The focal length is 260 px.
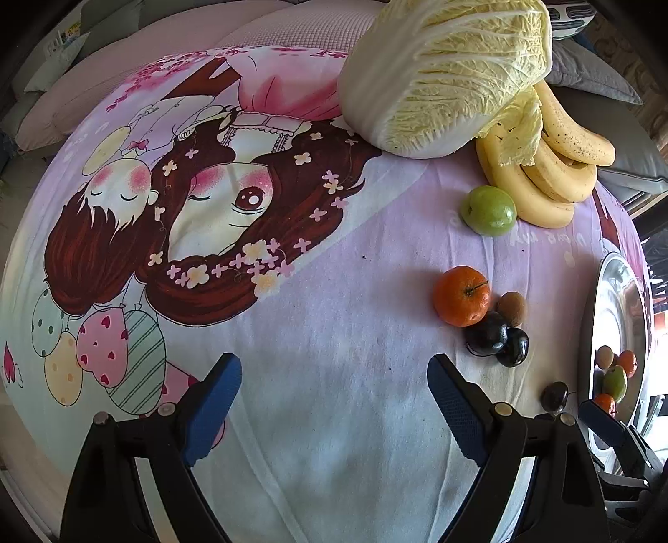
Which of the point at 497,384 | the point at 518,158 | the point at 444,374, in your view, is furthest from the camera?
the point at 497,384

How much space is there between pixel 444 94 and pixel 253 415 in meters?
0.213

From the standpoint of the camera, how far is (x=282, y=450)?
0.127 meters

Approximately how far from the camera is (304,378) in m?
0.139

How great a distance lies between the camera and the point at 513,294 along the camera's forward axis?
0.150 metres

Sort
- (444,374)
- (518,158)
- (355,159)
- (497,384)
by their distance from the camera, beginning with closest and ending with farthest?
(444,374), (518,158), (497,384), (355,159)

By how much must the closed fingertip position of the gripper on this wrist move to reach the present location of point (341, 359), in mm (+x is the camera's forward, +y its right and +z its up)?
(13, 5, -7)

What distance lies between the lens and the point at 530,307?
16.3cm

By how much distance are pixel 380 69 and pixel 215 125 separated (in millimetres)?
146

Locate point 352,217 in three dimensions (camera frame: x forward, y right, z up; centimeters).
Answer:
(16.6, 1.3, 4.6)

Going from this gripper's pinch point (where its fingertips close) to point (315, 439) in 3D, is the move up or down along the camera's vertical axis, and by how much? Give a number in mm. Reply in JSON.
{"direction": "down", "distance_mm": 54}

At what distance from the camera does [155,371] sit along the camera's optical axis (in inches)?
5.11

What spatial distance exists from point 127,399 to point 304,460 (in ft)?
0.421

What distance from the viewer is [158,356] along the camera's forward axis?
0.133 m

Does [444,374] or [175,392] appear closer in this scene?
[444,374]

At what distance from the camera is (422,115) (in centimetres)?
12.5

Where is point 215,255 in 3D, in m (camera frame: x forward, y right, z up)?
(0.155, -0.077, 0.021)

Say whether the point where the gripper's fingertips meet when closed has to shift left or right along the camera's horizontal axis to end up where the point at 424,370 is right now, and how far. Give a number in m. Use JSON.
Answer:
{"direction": "right", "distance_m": 0.057}

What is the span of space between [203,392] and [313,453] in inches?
3.34

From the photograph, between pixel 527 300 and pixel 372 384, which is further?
pixel 527 300

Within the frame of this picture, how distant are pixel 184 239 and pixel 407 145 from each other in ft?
0.564

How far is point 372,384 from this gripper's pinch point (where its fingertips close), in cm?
3.4

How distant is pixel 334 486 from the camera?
0.122 m

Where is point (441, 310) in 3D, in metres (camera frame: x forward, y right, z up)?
(0.141, 0.065, -0.014)

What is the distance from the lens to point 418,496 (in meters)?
0.122

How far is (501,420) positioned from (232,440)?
5.51 inches

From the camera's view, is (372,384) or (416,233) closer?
(372,384)
